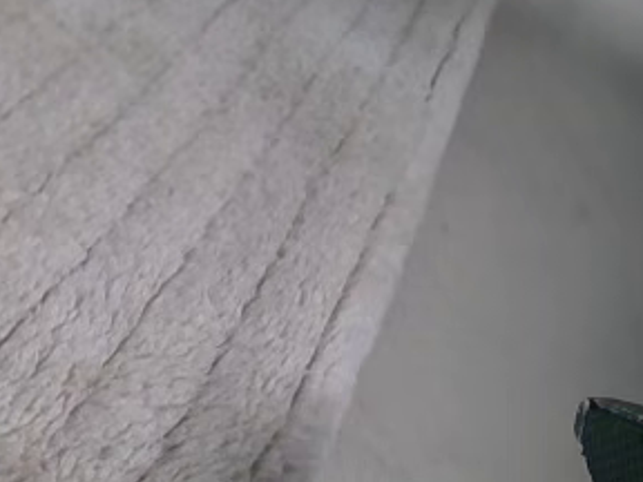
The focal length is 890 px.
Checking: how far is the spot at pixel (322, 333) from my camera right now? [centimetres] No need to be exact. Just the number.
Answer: 15
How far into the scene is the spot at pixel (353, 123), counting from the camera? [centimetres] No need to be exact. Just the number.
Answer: 20
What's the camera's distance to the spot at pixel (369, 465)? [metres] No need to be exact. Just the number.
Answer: 0.14
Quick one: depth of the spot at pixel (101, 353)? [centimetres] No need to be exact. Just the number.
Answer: 12
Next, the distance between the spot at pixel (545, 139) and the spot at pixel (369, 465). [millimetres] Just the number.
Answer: 145
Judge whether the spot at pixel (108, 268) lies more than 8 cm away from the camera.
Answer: Yep.
